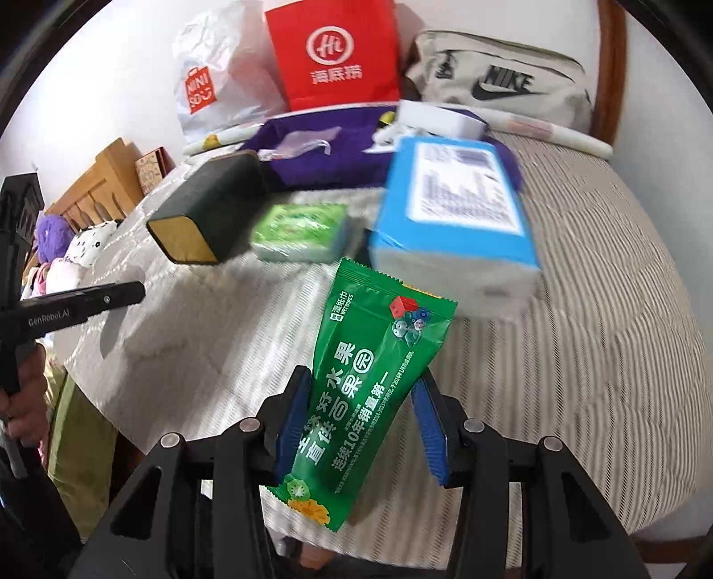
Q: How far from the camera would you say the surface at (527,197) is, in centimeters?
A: roughly 24.4 centimeters
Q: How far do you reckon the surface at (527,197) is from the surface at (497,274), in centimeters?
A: roughly 18.9 centimeters
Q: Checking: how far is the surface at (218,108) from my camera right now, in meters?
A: roughly 0.394 meters
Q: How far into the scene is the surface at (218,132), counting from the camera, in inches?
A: roughly 17.3 inches
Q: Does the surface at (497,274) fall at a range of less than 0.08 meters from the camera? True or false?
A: false
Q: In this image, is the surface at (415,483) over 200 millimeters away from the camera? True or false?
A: false
